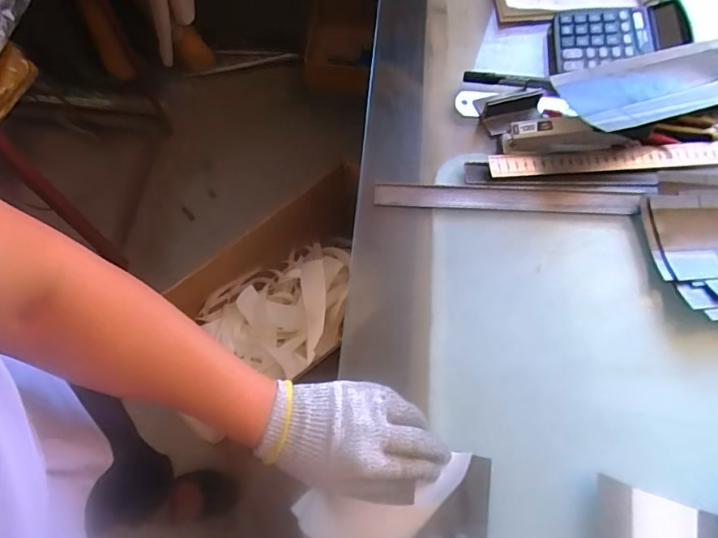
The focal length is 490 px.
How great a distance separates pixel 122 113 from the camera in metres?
1.537

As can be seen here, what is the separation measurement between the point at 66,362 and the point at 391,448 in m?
0.258

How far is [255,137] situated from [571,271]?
1.348m

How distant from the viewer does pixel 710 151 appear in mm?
615

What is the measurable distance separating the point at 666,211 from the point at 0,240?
62.2 centimetres

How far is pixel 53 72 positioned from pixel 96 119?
20.0cm

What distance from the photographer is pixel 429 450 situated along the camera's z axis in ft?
1.436

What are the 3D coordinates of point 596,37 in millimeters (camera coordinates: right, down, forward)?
(315, -314, 678)

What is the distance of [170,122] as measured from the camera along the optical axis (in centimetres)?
158.4

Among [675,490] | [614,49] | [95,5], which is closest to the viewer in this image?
[675,490]

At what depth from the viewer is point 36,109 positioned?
1.551m

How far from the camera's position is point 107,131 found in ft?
5.132

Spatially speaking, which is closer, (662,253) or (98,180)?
(662,253)

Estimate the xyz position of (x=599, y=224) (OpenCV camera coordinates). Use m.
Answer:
(0.259, -0.052, 0.572)

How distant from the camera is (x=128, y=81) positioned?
59.16 inches

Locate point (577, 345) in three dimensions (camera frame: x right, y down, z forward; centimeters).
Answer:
(21.2, 7.3, 52.4)

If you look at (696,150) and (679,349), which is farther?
(696,150)

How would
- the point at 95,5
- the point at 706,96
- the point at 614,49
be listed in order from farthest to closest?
1. the point at 95,5
2. the point at 614,49
3. the point at 706,96

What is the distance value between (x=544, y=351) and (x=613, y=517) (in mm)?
143

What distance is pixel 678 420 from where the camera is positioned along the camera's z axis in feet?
1.635

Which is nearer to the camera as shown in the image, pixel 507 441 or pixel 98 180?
pixel 507 441

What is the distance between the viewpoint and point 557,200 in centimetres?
57.9

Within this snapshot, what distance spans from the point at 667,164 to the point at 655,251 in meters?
0.122
